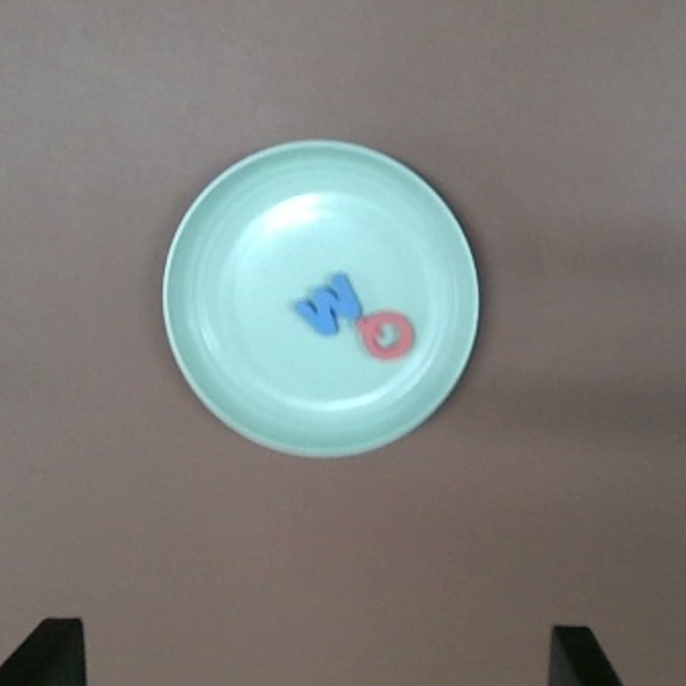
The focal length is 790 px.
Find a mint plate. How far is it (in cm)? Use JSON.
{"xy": [261, 259], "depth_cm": 51.1}
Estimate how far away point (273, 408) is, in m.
0.528
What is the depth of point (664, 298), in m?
0.514
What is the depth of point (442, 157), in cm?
49.8
